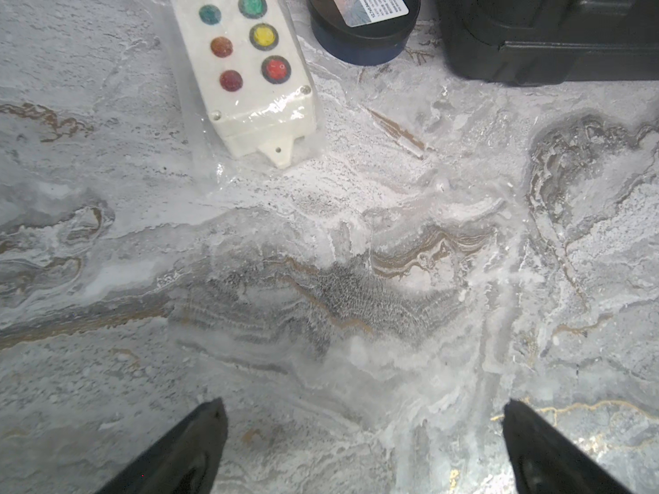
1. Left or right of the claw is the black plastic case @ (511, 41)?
Right.
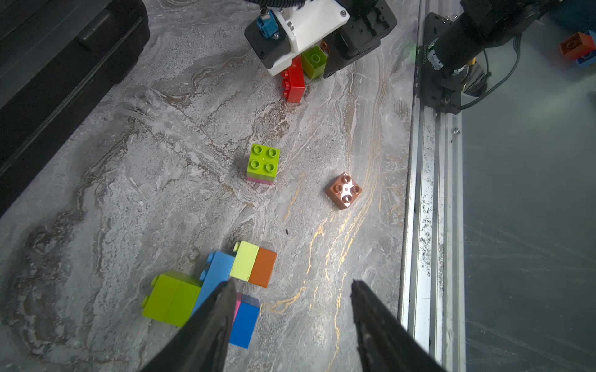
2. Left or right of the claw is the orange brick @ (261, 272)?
Left.
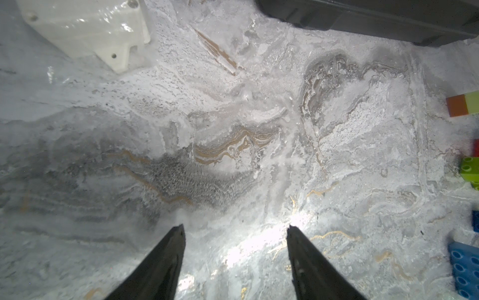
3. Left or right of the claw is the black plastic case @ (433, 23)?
Right.
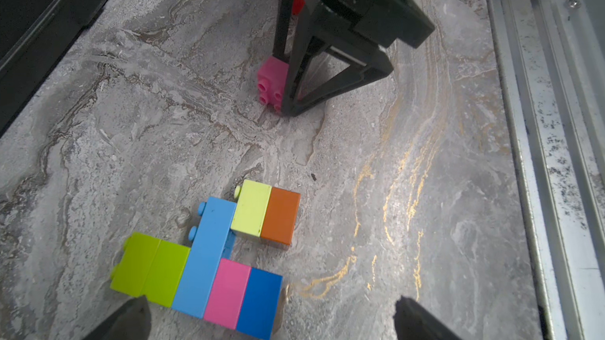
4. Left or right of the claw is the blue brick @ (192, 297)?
Left.
